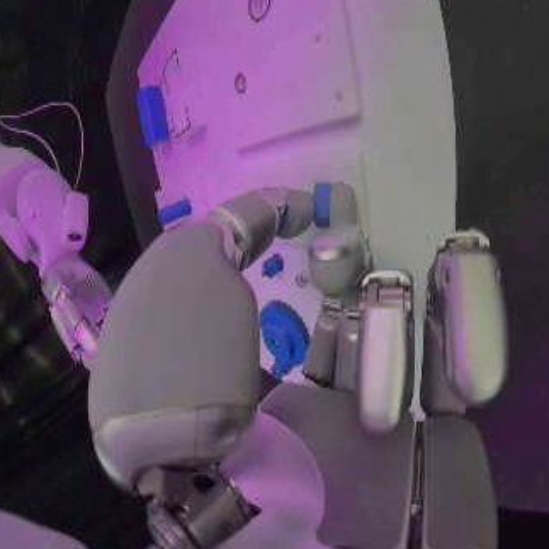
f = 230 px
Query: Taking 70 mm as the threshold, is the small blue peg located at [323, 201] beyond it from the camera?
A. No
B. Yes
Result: B.
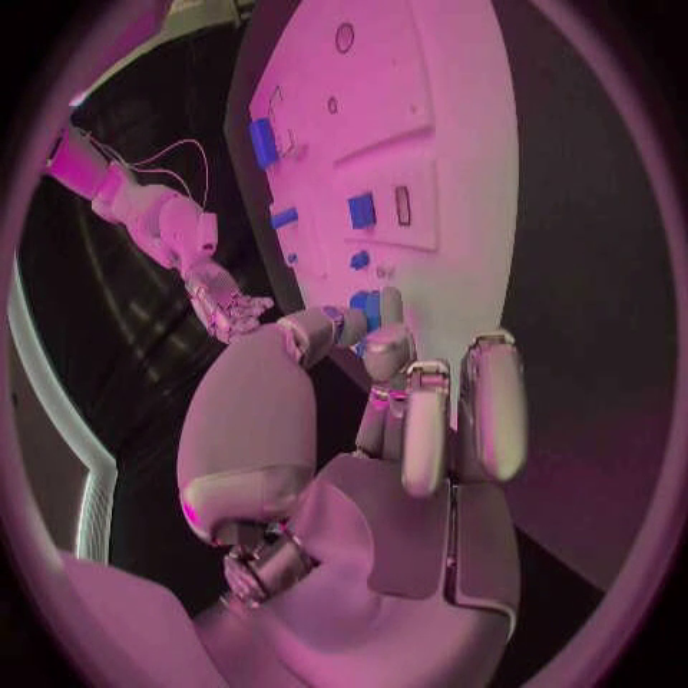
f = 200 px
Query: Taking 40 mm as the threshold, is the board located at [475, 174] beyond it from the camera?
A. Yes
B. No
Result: A.
